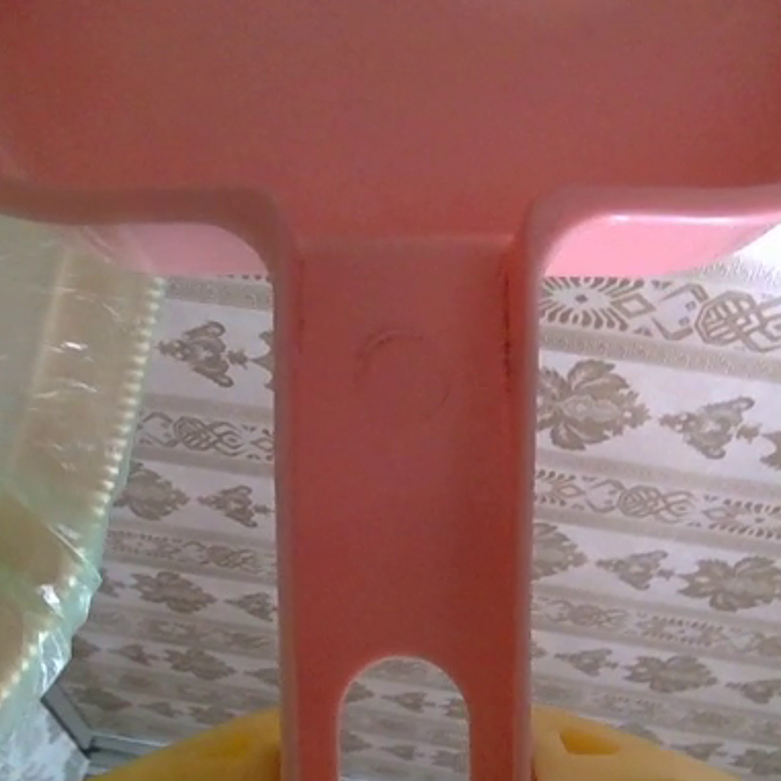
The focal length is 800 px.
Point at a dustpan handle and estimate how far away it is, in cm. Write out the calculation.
Pixel: (406, 343)
Edge pixels: (281, 594), (527, 594)
Apparent size = 527 − 281 = 246 px
Real size ≈ 2.3 cm
Distance = focal length × real size / apparent size = 800 × 2.3 / 246 = 7.5 cm
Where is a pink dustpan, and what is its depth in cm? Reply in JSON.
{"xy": [415, 138], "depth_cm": 11.2}
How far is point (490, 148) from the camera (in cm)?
11.2
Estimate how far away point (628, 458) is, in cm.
44.1
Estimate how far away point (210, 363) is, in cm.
43.8
